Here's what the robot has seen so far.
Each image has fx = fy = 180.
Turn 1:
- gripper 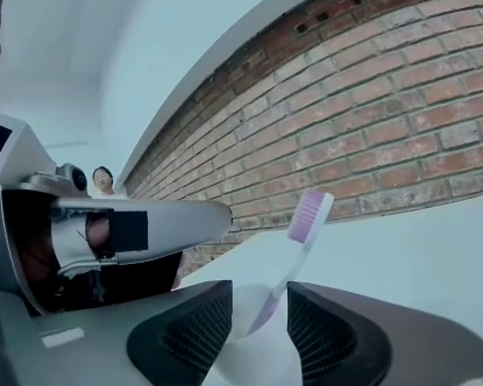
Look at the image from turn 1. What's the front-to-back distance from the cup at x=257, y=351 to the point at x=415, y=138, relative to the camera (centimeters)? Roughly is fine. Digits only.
14

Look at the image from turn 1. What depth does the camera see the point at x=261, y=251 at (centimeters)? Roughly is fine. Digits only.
48

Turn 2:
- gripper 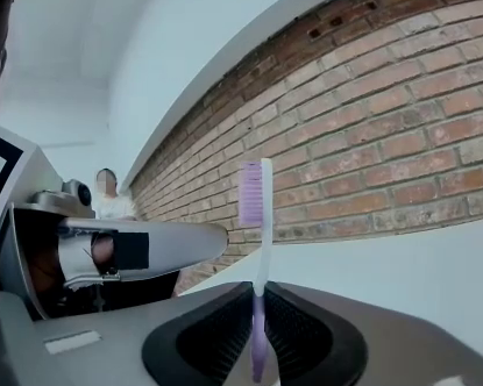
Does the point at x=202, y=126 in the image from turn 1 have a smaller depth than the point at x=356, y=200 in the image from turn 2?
No.

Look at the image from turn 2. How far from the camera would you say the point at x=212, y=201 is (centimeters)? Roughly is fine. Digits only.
83

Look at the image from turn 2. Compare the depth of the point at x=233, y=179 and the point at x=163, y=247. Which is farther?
point at x=233, y=179

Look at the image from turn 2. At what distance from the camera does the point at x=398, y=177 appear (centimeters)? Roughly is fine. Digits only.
32

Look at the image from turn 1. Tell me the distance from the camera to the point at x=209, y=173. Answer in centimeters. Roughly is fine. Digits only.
82

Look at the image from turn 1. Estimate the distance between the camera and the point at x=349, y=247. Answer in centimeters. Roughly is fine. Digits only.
32

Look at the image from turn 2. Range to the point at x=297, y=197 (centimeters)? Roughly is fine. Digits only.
52

